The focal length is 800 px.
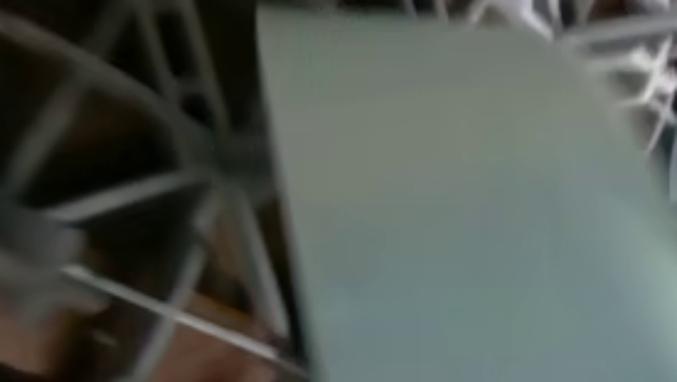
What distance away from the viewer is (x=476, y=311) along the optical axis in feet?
0.342

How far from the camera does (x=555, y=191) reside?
4.36 inches

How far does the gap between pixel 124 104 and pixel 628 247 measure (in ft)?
0.364

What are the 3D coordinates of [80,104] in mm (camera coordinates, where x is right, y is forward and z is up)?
(-52, 172, 18)

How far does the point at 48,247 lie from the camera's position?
0.166 m

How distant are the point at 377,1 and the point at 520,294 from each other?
11.8cm

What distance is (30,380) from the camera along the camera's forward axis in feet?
0.583

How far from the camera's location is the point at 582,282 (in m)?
0.107

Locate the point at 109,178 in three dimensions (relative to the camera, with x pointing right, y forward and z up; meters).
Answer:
(-0.048, 0.179, 0.003)

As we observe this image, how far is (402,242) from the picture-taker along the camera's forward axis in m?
0.106

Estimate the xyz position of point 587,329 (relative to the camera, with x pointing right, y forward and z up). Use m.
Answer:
(0.034, 0.106, -0.019)

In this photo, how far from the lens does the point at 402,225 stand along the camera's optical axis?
10.6cm

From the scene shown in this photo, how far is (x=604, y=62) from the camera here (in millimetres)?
223

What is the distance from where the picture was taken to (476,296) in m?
0.105
